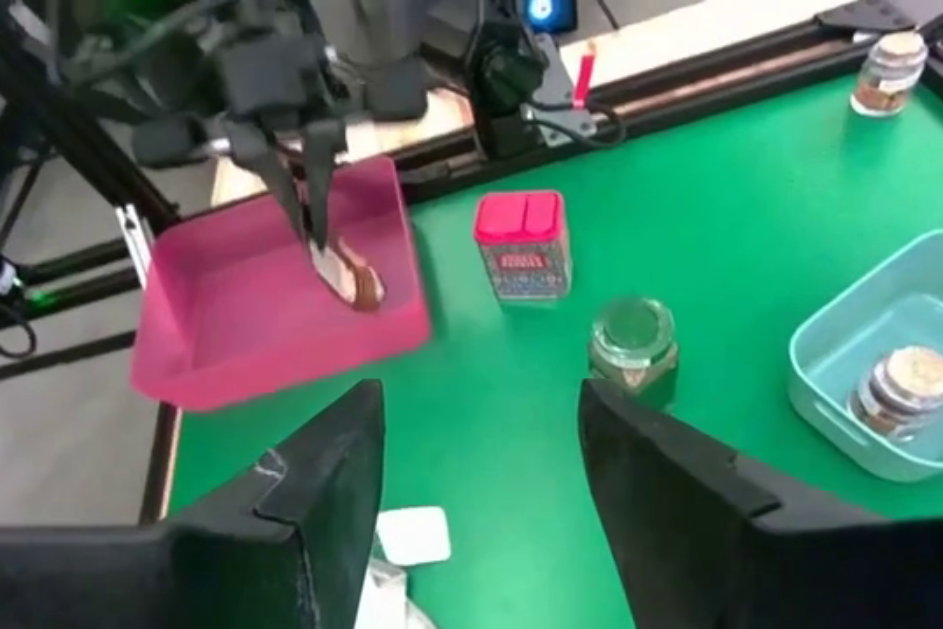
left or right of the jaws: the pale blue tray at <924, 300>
right
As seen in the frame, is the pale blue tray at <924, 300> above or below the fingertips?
above
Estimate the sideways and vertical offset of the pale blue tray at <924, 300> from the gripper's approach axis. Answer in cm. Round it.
right: 32 centimeters and down: 7 centimeters
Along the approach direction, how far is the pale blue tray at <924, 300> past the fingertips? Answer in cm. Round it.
approx. 27 centimeters
